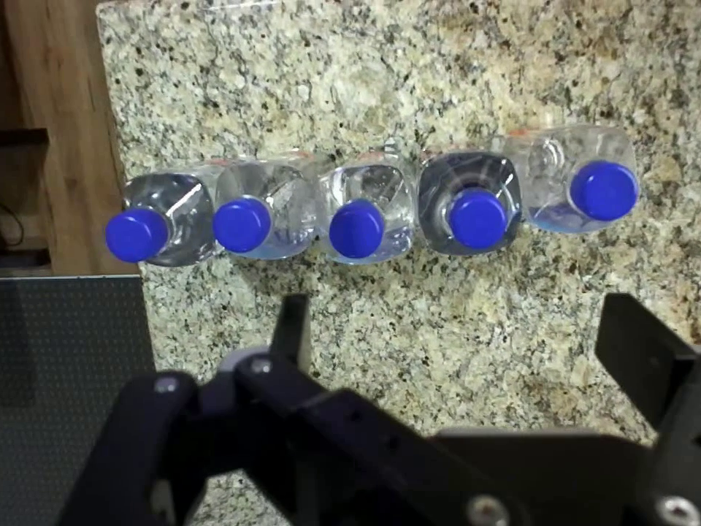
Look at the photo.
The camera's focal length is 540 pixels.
Prompt: What's the distance to the surface at [61, 69] from the camera position? (Unit: cm)
Response: 132.9cm

Prompt: Can you tell if the tabletop at [362, 81] is more than 30cm away from the camera? (yes/no)
Response: Yes

Prompt: Less than 90cm between the lens and the surface at [316, 315]? (yes/no)
Response: Yes

Prompt: How far does the surface at [101, 320] lie from the point of view of this shot? (Unit: cm)
Response: 151.2cm

